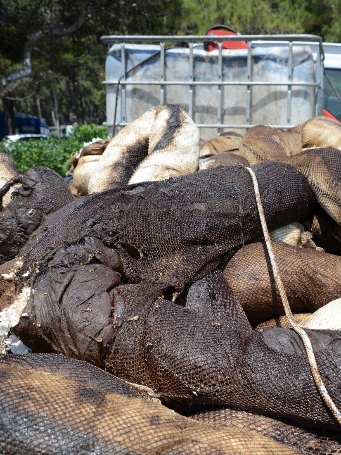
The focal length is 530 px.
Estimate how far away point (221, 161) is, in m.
3.365
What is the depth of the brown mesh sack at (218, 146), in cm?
421.1
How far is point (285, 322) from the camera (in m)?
2.477
